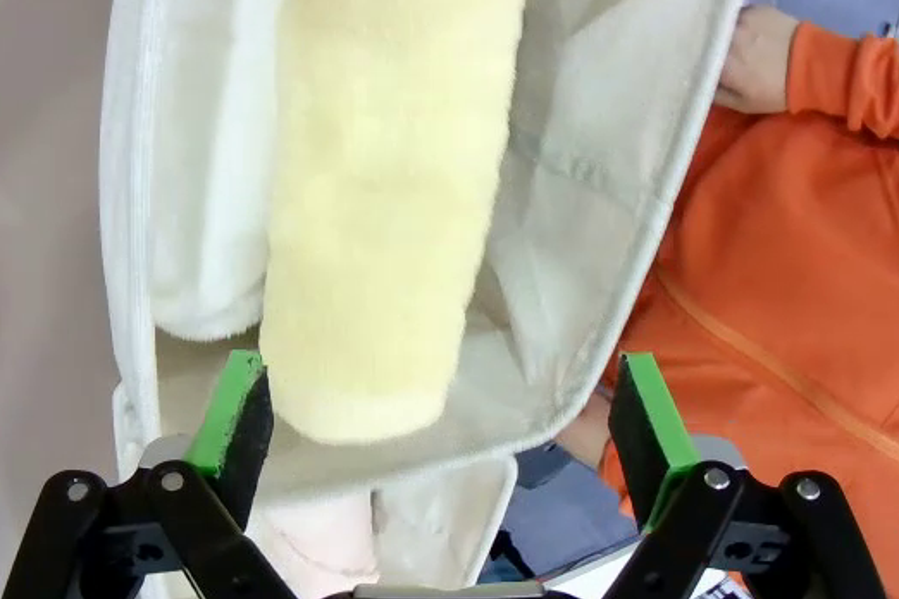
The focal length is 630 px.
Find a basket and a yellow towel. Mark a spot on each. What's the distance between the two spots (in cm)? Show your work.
Basket: pixel (608, 100), depth ≈ 28.6 cm
Yellow towel: pixel (403, 135), depth ≈ 18.3 cm
Offset in the image plane ≈ 9.3 cm
Depth offset = 28.6 - 18.3 = 10.3 cm
Distance = sqrt(offset in the image plane^2 + depth offset^2) = sqrt(9.3^2 + 10.3^2) = 13.9 cm
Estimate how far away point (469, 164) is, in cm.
19.3
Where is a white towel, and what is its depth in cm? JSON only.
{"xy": [214, 238], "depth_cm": 21.5}
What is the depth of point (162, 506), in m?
0.084
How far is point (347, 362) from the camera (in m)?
0.206
